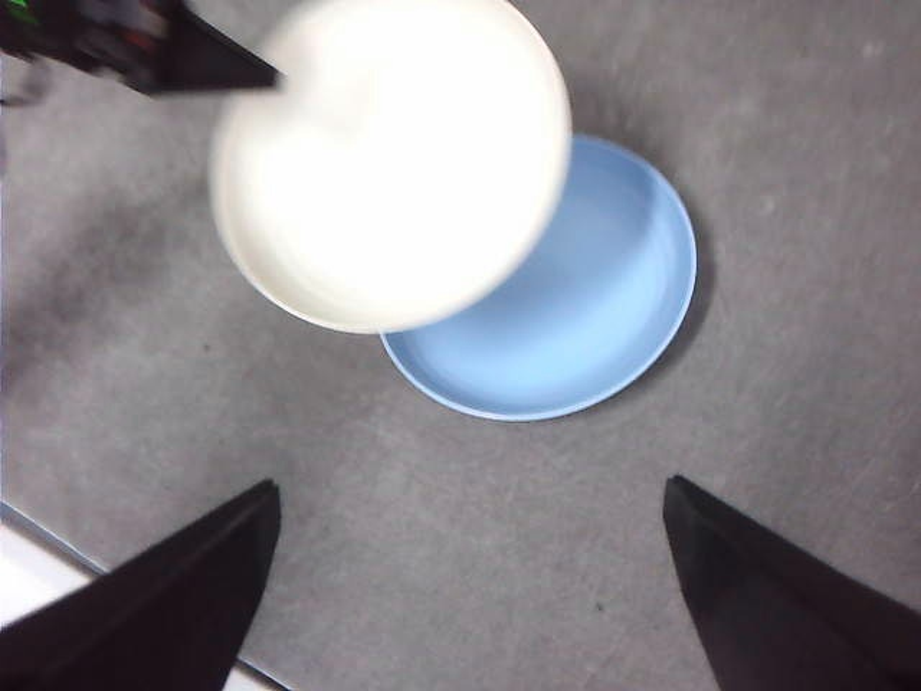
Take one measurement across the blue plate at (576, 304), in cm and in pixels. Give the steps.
Physical size ≈ 18.8 cm
Opposite edges: (458, 410), (674, 188)
Size in the image = √((674 - 458)² + (410 - 188)²) = 310 px
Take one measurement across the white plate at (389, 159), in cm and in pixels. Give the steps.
Physical size ≈ 20.4 cm
Opposite edges: (209, 166), (566, 166)
Size in the image = 566 - 209 = 357 px
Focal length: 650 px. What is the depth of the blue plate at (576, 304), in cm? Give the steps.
Depth = focal length × physical size / size in the image = 650 × 18.8 / 310 = 39.4 cm
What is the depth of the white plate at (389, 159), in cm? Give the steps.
Depth = focal length × physical size / size in the image = 650 × 20.4 / 357 = 37.1 cm
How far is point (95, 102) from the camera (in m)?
0.616
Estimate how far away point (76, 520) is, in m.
0.428
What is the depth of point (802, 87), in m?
0.437
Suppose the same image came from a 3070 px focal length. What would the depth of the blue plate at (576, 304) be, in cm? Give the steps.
Depth = focal length × physical size / size in the image = 3070 × 18.8 / 310 = 186.2 cm
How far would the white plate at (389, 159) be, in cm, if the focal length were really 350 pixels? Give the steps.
Depth = focal length × physical size / size in the image = 350 × 20.4 / 357 = 20.0 cm
